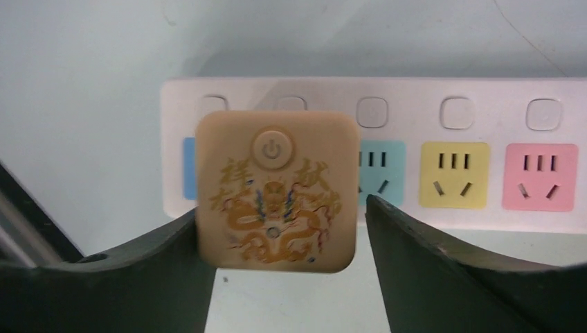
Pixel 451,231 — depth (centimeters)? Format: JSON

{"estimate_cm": 18.1}

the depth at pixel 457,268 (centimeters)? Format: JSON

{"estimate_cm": 6.7}

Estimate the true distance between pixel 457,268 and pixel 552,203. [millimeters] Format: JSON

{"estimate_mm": 124}

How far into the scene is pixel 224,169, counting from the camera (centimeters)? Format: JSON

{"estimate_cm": 9.8}

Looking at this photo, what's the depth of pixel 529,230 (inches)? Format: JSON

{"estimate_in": 6.0}

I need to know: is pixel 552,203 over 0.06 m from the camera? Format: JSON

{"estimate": true}

